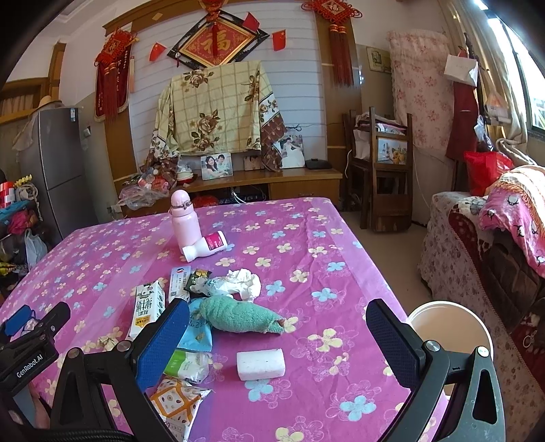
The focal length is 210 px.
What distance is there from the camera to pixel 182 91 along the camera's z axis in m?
1.23

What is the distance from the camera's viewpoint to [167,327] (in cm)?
8.4

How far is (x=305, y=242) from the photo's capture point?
53.5 cm

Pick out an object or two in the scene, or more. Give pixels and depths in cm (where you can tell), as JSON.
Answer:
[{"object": "white tissue wad", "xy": [244, 282], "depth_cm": 38.5}, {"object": "green cloth", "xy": [238, 316], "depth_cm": 27.0}, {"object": "white bucket", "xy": [449, 326]}, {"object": "white sponge block", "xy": [260, 364], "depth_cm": 21.8}, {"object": "sofa", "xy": [493, 244]}]

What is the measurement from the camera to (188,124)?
4.542 ft

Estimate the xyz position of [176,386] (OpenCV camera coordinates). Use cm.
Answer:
(-12.0, 17.8, 19.1)

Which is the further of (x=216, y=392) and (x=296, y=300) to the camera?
(x=296, y=300)

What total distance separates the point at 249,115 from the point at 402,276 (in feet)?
4.94

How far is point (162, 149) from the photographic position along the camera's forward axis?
1.37 meters

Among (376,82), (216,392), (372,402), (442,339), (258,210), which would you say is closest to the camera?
(372,402)

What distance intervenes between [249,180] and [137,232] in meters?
0.94

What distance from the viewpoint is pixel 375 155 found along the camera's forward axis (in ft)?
4.07

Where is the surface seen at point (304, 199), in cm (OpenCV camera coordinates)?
(11.9, -17.1, 83.9)

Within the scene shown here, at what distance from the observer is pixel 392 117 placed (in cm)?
142.4

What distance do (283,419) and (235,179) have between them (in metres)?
1.51

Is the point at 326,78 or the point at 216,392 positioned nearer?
the point at 216,392

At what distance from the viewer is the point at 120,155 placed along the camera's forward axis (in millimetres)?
1500

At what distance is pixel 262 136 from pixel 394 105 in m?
1.14
